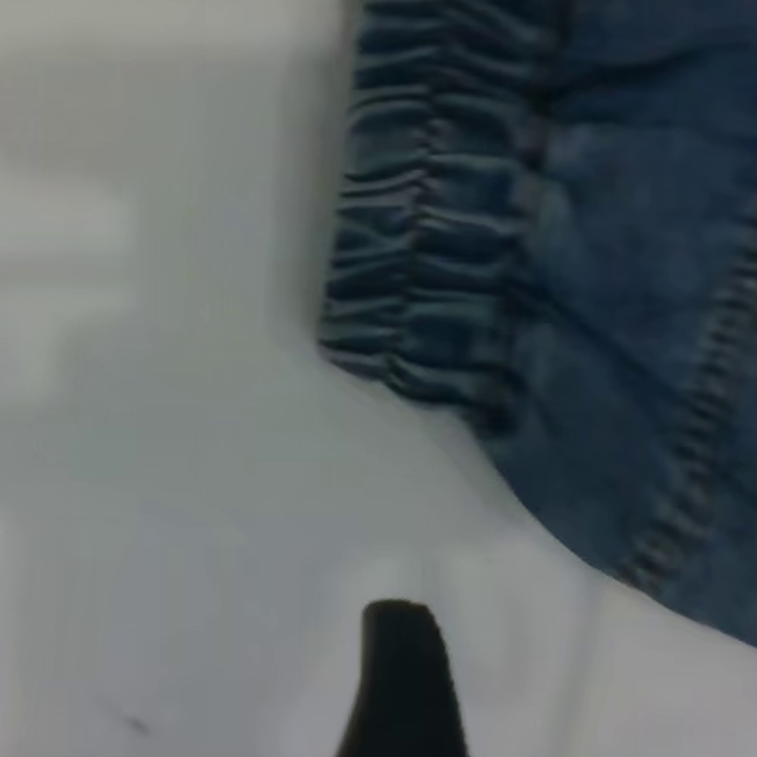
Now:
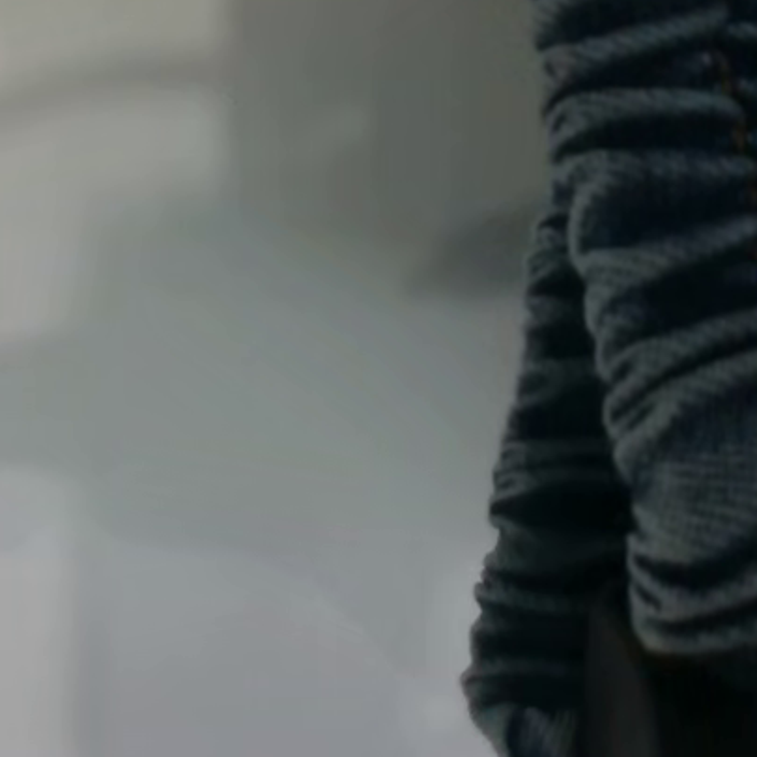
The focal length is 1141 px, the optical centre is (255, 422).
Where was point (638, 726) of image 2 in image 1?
on the gripper
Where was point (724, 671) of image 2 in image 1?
on the gripper
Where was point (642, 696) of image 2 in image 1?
on the gripper
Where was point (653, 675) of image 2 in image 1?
on the gripper
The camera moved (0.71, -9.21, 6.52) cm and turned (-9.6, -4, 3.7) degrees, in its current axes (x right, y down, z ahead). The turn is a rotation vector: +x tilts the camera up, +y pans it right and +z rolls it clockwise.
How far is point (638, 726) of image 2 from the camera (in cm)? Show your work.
Same point in image 1: it moves with the camera, so can't triangulate
Depth ≈ 9.9 cm
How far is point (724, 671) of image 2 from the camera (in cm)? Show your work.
Same point in image 1: it moves with the camera, so can't triangulate
Depth ≈ 10.5 cm
